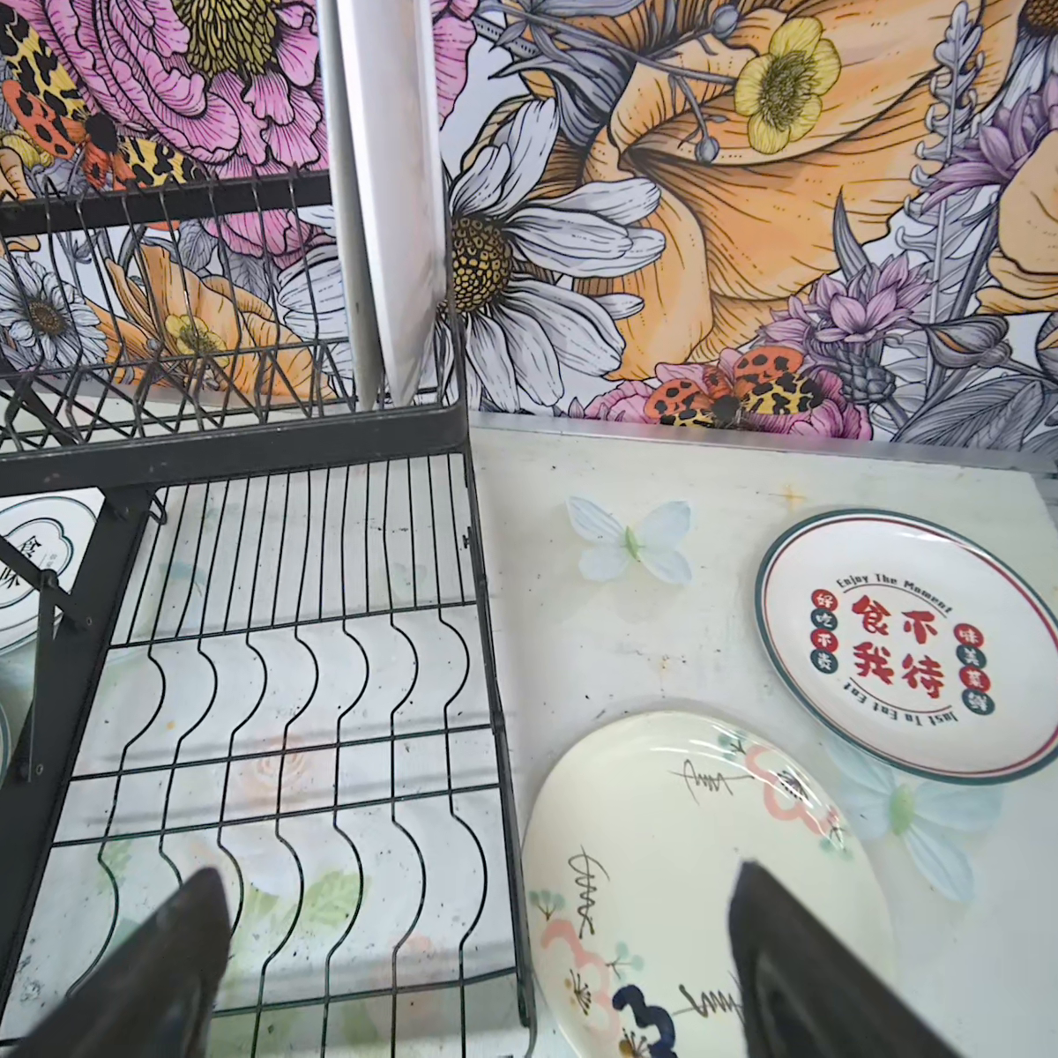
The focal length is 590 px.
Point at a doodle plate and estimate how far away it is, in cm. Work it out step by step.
Position in the image: (666, 799)
Edge pixels: (532, 961), (835, 808)
Apparent size = √((835 − 532)² + (961 − 808)²) = 339 px
Real size ≈ 19.6 cm
Distance from the camera = focal length × real size / apparent size = 590 × 19.6 / 339 = 34.1 cm
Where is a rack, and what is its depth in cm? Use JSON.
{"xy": [267, 648], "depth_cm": 43.8}
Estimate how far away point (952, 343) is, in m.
0.478
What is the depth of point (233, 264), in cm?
53.6
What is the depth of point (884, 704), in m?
0.399
